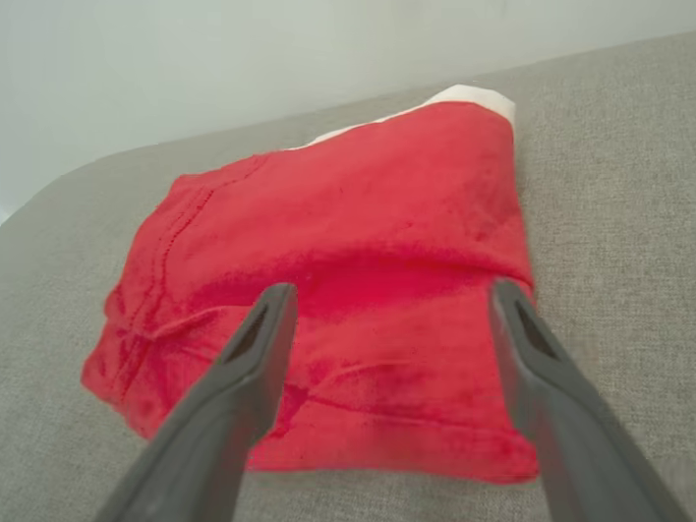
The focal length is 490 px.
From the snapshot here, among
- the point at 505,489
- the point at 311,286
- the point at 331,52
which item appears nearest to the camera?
the point at 505,489

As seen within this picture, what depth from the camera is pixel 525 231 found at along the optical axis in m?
0.220

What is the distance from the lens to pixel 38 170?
0.985m

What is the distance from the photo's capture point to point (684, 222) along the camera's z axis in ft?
0.601

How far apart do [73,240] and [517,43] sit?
47.7 centimetres

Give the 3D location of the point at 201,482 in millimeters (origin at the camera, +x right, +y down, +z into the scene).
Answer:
(-20, 30, 67)

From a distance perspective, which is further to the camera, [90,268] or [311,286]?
[90,268]

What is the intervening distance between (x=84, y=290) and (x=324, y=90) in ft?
1.179

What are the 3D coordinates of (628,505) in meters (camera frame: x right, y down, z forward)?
(0.036, 0.032, 0.056)

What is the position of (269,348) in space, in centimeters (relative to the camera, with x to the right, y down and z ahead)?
(-1.5, 1.7, 9.4)

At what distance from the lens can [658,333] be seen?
0.157 m

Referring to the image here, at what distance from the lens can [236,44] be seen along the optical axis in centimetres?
61.1

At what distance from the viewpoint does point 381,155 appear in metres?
0.215

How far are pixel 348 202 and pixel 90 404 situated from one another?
0.196 m

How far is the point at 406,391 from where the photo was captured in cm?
14.5

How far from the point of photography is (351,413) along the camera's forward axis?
0.147 m

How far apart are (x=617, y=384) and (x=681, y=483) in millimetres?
36

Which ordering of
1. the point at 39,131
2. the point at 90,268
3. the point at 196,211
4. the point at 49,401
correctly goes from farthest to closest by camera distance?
the point at 39,131 → the point at 90,268 → the point at 49,401 → the point at 196,211

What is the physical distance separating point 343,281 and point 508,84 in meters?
0.239

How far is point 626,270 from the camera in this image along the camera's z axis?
18.0cm

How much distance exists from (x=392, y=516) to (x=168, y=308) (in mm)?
117

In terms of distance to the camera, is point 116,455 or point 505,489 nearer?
point 505,489

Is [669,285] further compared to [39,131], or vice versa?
[39,131]
